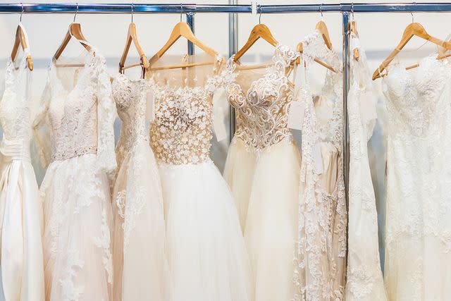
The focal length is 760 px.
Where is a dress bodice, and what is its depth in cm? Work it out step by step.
Position in the image: (183, 120)
Edges: (173, 163), (218, 57)
Apparent size = √((218 − 173)² + (163 − 57)²) = 115 px
True size ≈ 56.6 cm
Distance = focal length × true size ÷ apparent size = 760 × 56.6 ÷ 115 = 374.1 cm
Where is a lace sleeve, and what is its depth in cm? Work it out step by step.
Position in the image: (104, 118)
Edges: (100, 56), (107, 172)
Apparent size = √((107 − 100)² + (172 − 56)²) = 116 px
True size ≈ 54.0 cm
Distance = focal length × true size ÷ apparent size = 760 × 54.0 ÷ 116 = 353.8 cm
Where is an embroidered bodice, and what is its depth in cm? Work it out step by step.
Position in the image: (79, 113)
Edges: (79, 155), (87, 53)
Apparent size = √((87 − 79)² + (155 − 53)²) = 102 px
True size ≈ 49.1 cm
Distance = focal length × true size ÷ apparent size = 760 × 49.1 ÷ 102 = 365.8 cm
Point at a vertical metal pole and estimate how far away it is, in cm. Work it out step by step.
Position in the image: (345, 100)
Edges: (345, 11), (347, 203)
Apparent size = √((347 − 345)² + (203 − 11)²) = 192 px
True size ≈ 98.5 cm
Distance = focal length × true size ÷ apparent size = 760 × 98.5 ÷ 192 = 389.9 cm
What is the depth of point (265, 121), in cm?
378.0
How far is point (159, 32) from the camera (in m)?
4.416
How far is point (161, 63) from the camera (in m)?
3.788
